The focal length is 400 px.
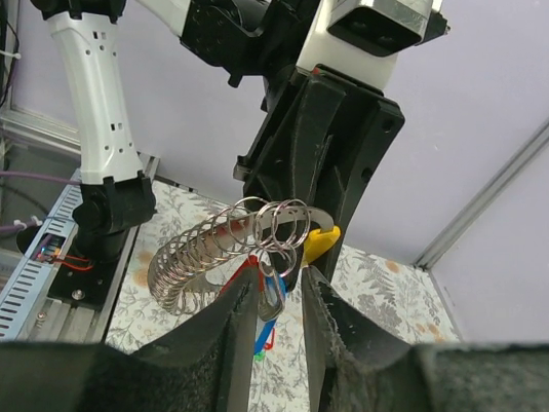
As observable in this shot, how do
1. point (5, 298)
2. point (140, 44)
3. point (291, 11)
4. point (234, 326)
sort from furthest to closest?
point (140, 44)
point (5, 298)
point (291, 11)
point (234, 326)

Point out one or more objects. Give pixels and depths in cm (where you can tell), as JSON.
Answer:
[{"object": "rings", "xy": [212, 245]}, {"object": "small silver key", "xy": [270, 298], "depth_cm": 17.5}]

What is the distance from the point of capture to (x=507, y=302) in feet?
2.666

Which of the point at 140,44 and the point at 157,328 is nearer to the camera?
the point at 157,328

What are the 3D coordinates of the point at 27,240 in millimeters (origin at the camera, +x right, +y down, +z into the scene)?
(-349, 49, 568)

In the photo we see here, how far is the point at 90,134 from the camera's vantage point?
48.6cm

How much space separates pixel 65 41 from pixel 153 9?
14.4 centimetres

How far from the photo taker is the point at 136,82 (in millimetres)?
769

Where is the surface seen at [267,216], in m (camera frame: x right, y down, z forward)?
(-0.003, 0.005, 0.175)

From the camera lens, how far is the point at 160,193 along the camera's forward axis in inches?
30.57

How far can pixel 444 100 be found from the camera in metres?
0.809

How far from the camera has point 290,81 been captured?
9.46 inches

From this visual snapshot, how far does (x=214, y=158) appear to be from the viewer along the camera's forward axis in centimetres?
86.7

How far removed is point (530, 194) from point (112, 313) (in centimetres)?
84.9

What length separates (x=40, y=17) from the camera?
685mm

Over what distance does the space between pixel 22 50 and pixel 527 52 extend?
92.3cm

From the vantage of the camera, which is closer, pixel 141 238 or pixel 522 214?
pixel 141 238

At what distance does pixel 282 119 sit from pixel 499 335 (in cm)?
78.3
